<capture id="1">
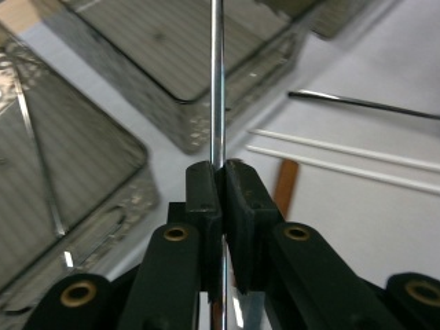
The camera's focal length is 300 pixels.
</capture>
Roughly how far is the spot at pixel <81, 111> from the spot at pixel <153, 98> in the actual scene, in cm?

Just about 6.3cm.

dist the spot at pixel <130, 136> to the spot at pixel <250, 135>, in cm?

About 12.3cm apart.

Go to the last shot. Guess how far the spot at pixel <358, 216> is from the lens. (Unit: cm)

Roughly 24.1cm from the viewpoint.

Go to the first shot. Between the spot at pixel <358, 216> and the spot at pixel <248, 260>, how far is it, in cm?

They're about 19.2cm apart.

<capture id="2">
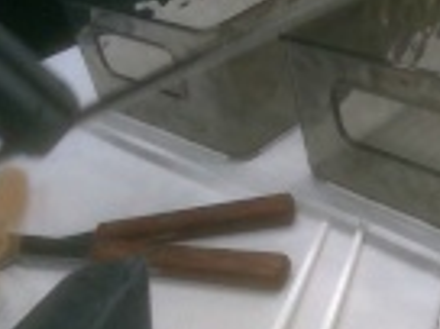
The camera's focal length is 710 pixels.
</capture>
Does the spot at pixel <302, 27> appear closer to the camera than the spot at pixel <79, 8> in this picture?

yes

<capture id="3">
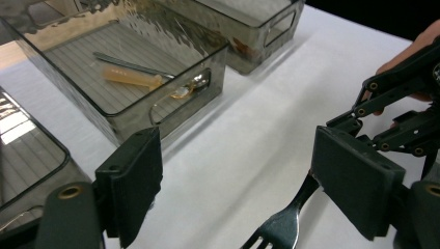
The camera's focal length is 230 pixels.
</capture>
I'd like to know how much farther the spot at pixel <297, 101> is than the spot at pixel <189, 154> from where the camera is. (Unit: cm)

It's 5.8cm deeper.

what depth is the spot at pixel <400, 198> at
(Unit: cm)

It's roughly 6.4cm from the lens.

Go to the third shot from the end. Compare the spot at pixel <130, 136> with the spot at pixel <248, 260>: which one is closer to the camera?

Closer: the spot at pixel <248, 260>

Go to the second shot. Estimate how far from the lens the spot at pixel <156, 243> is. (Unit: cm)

The depth is 33.6cm.

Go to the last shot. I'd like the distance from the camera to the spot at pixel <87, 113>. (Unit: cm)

Close to 24.2cm.

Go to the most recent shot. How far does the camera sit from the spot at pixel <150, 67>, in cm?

32.5cm.

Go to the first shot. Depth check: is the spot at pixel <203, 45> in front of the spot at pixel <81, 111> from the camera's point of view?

no

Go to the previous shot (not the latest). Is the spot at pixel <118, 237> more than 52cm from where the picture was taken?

no

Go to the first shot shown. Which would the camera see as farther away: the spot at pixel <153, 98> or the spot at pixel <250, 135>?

the spot at pixel <250, 135>

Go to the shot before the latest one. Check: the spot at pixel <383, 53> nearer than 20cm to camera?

no

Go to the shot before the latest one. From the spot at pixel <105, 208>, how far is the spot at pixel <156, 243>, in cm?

It's about 5.7cm.

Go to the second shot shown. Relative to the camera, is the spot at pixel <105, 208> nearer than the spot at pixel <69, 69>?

yes

